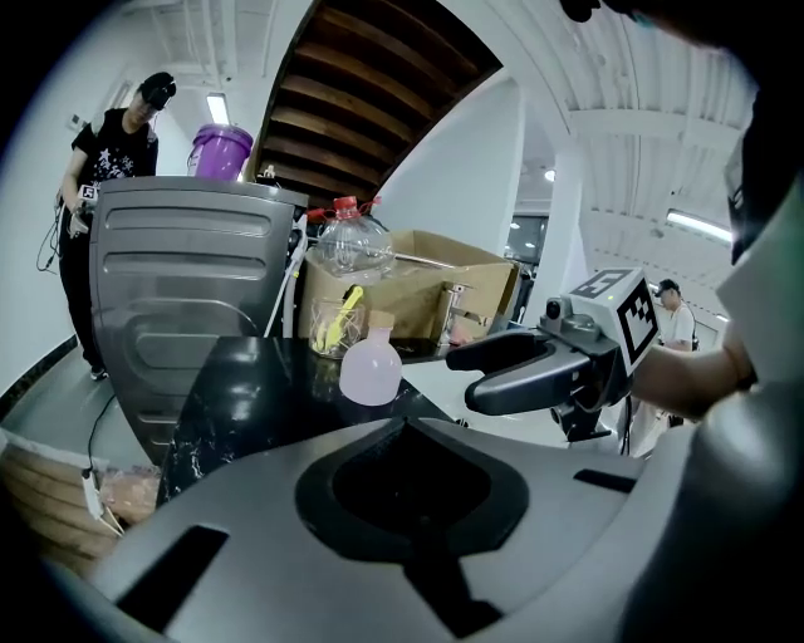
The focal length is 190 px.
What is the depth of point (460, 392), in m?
0.324
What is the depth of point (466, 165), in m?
1.124
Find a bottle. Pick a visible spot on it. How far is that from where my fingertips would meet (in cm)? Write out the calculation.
Where the fingertips would meet: at (414, 408), depth: about 11.0 cm
Bottle: at (371, 371), depth: about 20.8 cm
Forward = object depth - fingertip depth = 20.8 - 11.0 = 9.8 cm
Right of the fingertips: about -4.2 cm
Down from the fingertips: about 0.3 cm
Distance = sqrt(forward^2 + right^2 + down^2) = sqrt(9.8^2 + (-4.2)^2 + 0.3^2) = 10.7 cm
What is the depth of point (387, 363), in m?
0.219
